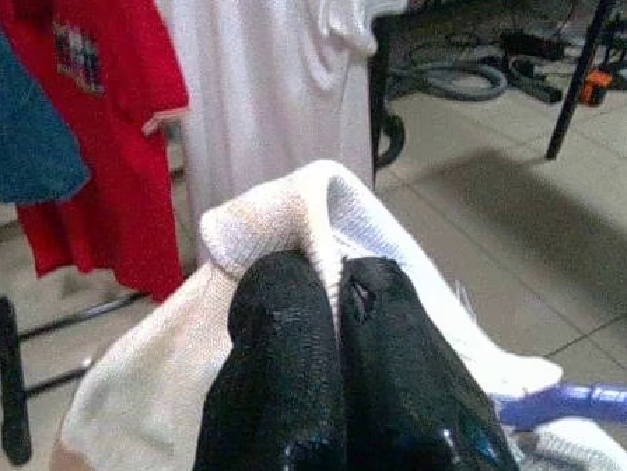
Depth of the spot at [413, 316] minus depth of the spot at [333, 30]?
around -693 millimeters
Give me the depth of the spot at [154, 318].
around 132 millimeters
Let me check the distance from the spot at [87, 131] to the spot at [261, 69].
around 273 millimeters
